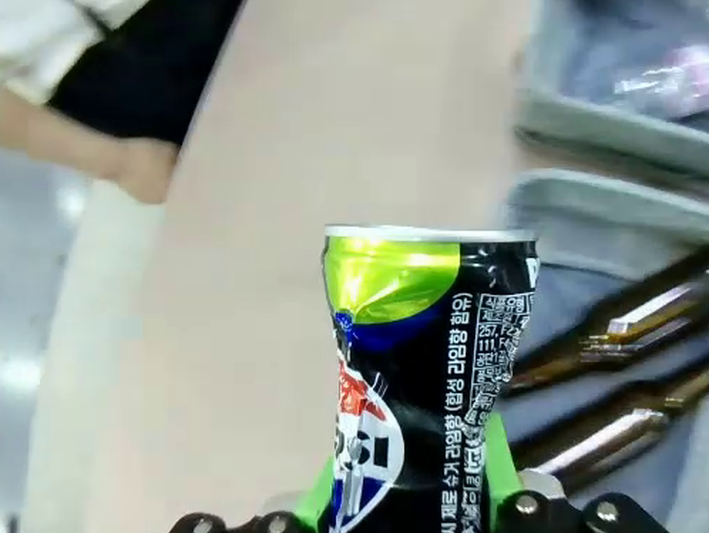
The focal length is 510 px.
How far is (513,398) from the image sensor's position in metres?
0.353

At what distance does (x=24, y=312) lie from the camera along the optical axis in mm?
1699

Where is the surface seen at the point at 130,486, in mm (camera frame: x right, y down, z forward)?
(-212, 201, 418)

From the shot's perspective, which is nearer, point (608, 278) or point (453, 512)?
point (453, 512)

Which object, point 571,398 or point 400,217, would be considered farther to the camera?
point 400,217

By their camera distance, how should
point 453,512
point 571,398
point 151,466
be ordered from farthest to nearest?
point 151,466, point 571,398, point 453,512

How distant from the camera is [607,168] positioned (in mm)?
383

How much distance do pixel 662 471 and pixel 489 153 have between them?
289 mm

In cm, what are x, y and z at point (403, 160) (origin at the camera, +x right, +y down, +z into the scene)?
(4.2, -9.1, 43.1)

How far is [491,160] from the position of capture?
41.4 cm

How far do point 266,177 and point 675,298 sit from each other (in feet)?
1.154

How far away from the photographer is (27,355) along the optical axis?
1657 millimetres

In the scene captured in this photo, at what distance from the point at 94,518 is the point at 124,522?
4.0 centimetres

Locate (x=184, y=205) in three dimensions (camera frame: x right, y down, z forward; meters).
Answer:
(-0.163, -0.060, 0.476)

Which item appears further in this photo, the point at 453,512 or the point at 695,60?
the point at 695,60

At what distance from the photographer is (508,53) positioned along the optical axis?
437 mm

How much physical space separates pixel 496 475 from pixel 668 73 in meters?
0.428

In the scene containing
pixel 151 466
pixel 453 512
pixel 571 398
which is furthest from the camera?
pixel 151 466

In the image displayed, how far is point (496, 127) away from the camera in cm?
42.0

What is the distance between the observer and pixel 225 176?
473mm

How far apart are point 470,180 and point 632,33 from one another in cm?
23.5

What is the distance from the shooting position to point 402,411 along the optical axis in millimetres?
98

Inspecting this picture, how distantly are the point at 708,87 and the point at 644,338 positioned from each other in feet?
0.809
